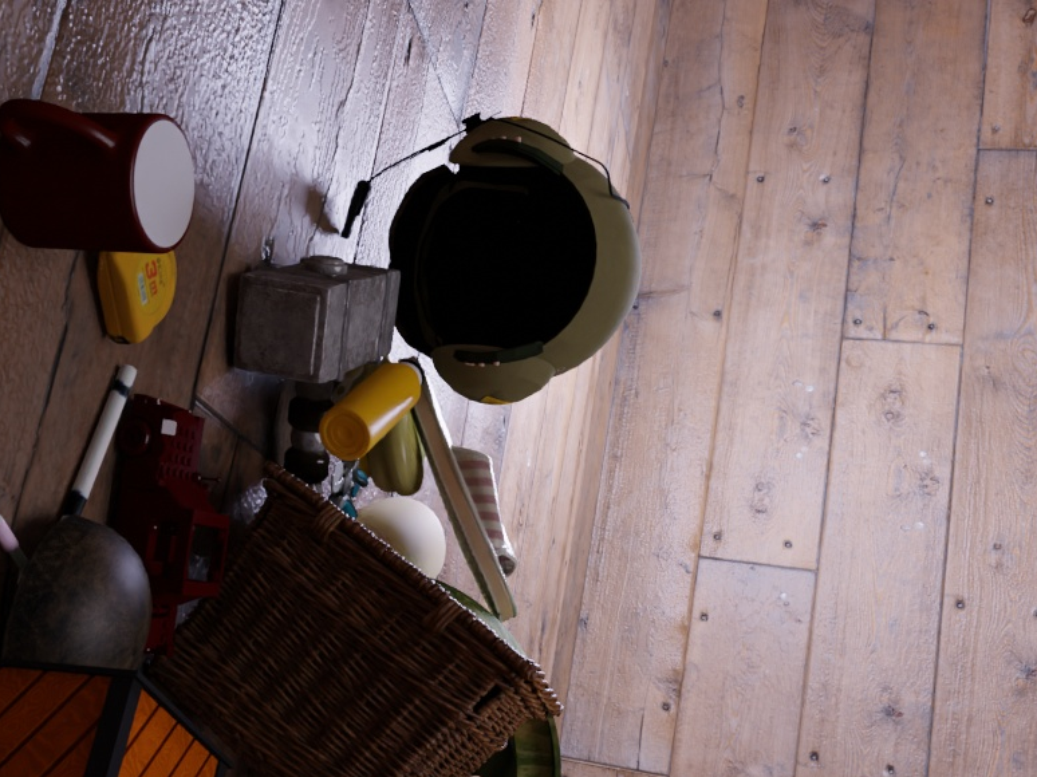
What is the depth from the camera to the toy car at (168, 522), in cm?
80.9
